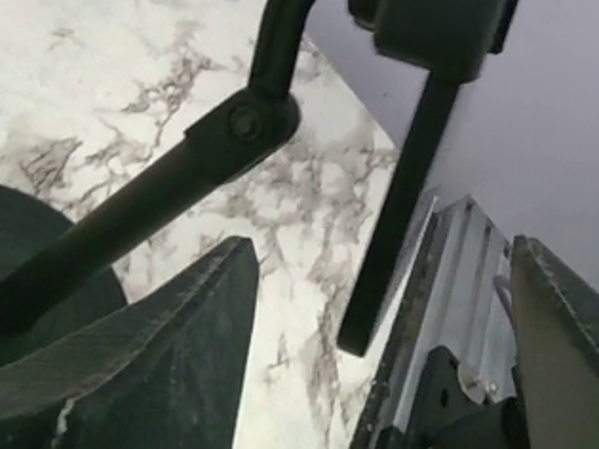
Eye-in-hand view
Seen from the camera, the phone at column 407, row 185 lies at a depth of 15.6 cm.
Looking at point column 565, row 330 and point column 215, row 446, the camera sits closer to point column 565, row 330.
Point column 97, row 196 lies at roughly 36.2 cm from the camera.
The camera depth at point column 567, row 233 is 66.7 cm.
In this image, the depth of point column 185, row 73 is roughly 46.0 cm.
The vector from point column 567, row 233 to the phone at column 407, row 185 has a length of 55.9 cm.
The camera sees point column 501, row 187 at a depth of 66.8 cm.
